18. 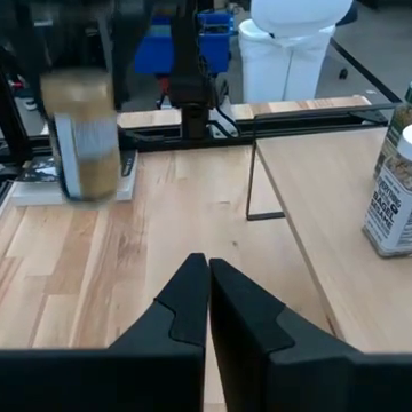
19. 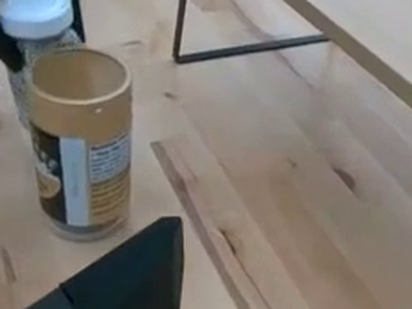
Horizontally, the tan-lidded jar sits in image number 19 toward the left.
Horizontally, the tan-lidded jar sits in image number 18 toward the left.
